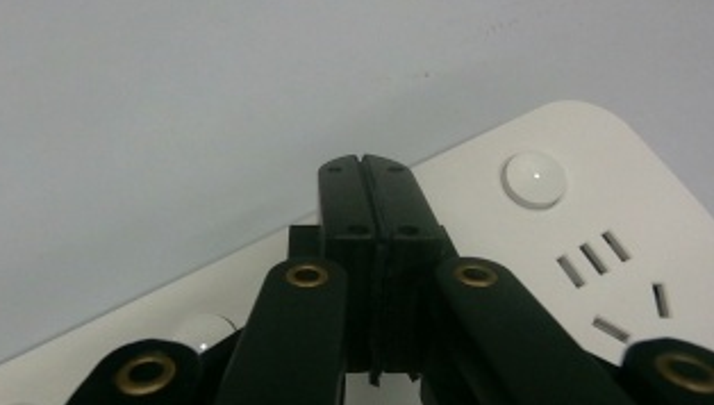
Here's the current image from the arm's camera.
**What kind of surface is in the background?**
A plain, pale grey surface

**Is the strip located at [571, 212] less than 3 inches from the camera? Answer yes or no.**
no

**Depth check: which is nearer the camera, the surface at [644, 360] or the surface at [426, 71]? Use a full sentence.**
Looking at the surface at [644, 360] and the surface at [426, 71], the camera sits closer to the surface at [644, 360].

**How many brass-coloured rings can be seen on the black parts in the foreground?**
Four rings

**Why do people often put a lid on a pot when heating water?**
The lid keeps heat in, so the water boils sooner.

**distance camera the surface at [358, 78]
(Unit: inches) Use a full sentence.**
The depth of the surface at [358, 78] is 6.9 inches.

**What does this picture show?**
A closed black robot gripper is held over a white power strip with round buttons and slotted sockets, against a plain pale surface.

